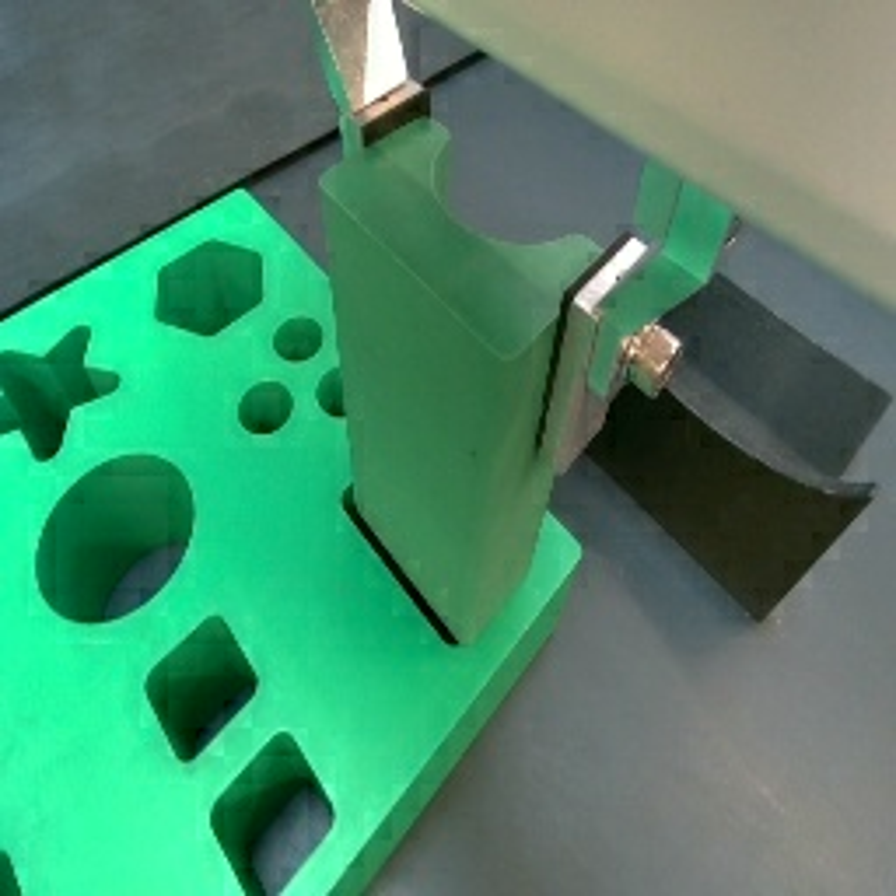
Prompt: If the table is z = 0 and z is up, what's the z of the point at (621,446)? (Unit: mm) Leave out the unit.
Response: 17

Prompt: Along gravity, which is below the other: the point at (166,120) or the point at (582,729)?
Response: point at (582,729)

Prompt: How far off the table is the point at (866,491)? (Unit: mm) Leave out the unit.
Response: 71

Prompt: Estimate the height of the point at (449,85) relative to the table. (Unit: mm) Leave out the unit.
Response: 0

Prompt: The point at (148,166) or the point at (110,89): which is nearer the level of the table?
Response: point at (148,166)

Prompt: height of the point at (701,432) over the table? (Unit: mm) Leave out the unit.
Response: 51

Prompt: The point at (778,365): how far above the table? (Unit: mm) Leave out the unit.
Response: 23

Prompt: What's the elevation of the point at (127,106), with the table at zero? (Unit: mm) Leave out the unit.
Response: 47

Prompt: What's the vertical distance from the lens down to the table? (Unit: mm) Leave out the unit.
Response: 218

